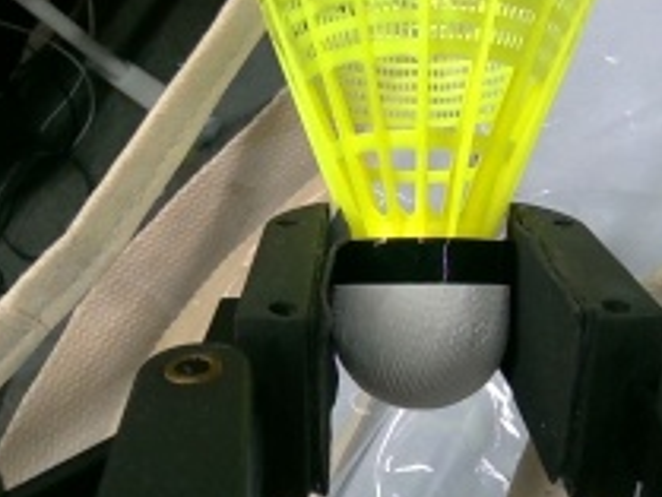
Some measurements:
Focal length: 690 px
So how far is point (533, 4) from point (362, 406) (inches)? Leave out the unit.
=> 9.9
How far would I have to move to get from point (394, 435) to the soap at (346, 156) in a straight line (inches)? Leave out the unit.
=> Can't see any soap.
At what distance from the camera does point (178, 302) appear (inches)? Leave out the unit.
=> 7.9
